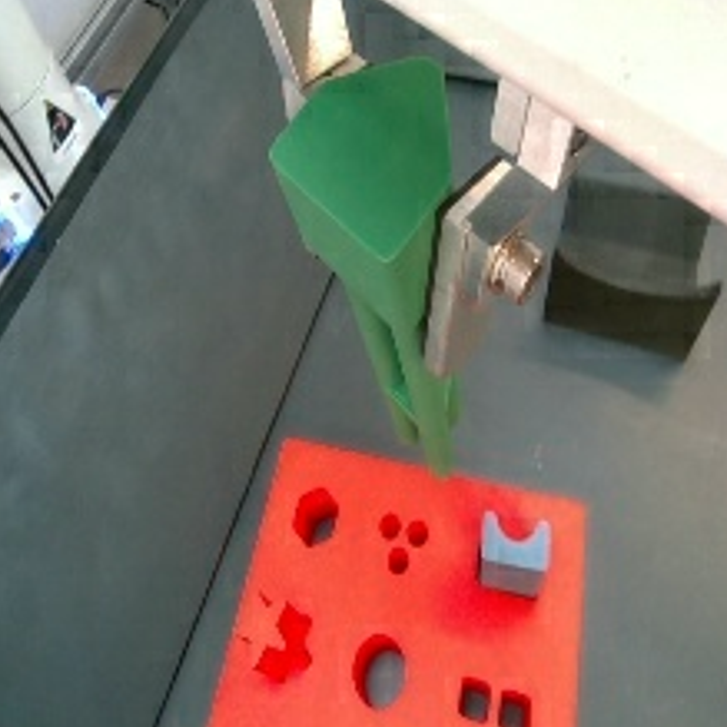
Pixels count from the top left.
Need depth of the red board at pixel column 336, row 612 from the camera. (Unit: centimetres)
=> 36
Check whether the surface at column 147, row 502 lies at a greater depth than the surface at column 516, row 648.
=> yes
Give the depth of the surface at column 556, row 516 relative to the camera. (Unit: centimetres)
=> 36
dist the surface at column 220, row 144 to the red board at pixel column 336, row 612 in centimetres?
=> 33
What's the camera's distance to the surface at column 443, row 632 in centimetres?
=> 34
